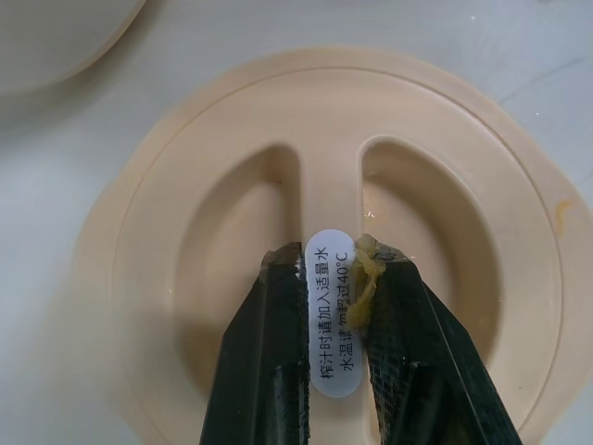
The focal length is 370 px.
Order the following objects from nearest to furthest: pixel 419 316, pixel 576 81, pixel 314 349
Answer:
pixel 419 316 < pixel 314 349 < pixel 576 81

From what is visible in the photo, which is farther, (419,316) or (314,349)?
(314,349)

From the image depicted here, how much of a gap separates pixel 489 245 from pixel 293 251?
56 mm

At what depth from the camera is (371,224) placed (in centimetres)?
11.4

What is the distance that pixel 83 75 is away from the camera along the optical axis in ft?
0.429

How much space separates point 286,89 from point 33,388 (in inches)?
5.06

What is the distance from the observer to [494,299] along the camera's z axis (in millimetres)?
99

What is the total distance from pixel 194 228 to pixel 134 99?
0.058 m

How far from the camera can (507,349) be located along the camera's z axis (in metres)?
0.096

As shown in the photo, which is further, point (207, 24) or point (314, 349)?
point (207, 24)

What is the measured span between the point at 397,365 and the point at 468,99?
84mm

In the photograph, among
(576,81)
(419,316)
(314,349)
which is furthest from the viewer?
(576,81)

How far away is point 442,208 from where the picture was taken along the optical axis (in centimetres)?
10.9

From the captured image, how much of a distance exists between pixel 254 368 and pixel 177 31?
4.75 inches

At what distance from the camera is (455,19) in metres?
0.120

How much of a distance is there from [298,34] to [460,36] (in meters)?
0.054

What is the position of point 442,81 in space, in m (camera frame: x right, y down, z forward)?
(0.044, -0.043, 0.109)

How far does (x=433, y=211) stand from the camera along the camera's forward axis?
0.365 feet

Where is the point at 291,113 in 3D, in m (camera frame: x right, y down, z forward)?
(-0.001, -0.032, 0.105)

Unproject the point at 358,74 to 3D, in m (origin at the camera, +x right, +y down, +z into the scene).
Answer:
(0.018, -0.044, 0.107)

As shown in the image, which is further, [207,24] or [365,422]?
[207,24]

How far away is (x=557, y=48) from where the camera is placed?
0.117 metres

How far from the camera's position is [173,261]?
0.102m
